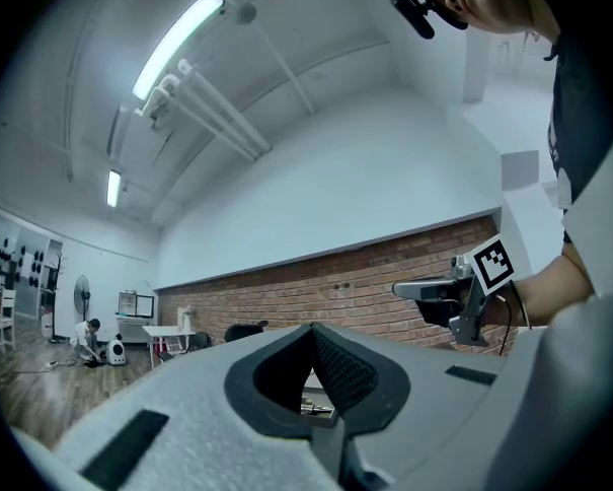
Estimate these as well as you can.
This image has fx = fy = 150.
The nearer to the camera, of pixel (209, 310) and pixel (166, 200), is pixel (209, 310).
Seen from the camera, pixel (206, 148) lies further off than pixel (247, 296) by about 0.4 metres.
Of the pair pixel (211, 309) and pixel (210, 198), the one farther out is pixel (210, 198).
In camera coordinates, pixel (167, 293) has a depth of 2.4 metres.
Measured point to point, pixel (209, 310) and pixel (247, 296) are 0.7 metres apart.
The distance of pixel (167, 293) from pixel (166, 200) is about 1.9 metres.
